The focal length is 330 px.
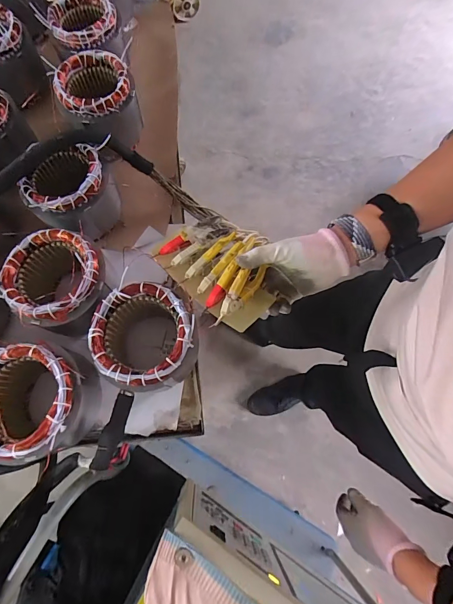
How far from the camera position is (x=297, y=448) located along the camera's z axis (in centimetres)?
139.8

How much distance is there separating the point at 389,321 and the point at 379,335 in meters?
0.035

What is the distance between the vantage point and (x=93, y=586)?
2.029ft

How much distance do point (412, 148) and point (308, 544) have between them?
1.955m

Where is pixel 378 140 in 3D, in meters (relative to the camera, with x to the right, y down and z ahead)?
(0.852, -0.924, 1.892)

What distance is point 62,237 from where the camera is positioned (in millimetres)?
486

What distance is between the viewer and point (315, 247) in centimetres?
42.7

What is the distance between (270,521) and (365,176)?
1624 millimetres

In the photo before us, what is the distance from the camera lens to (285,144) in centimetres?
187.3

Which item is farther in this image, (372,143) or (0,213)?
(372,143)

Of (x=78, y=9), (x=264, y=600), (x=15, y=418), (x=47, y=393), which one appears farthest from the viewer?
(x=78, y=9)

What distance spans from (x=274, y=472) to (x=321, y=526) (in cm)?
22.0

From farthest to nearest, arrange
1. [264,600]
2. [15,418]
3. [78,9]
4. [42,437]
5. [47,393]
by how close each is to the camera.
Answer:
[78,9]
[47,393]
[15,418]
[264,600]
[42,437]

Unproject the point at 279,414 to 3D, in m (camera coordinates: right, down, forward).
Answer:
(0.199, 0.433, 1.409)

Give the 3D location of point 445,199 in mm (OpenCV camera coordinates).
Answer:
(265, -129, 426)

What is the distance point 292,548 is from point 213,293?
3.619 ft

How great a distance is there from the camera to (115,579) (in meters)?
0.613

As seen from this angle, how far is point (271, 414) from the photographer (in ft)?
4.613

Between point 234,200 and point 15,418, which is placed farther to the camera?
point 234,200

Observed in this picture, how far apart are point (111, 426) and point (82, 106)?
55.1cm

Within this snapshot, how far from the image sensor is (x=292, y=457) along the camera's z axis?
1.387 meters

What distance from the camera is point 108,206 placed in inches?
23.49

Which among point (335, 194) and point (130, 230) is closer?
point (130, 230)
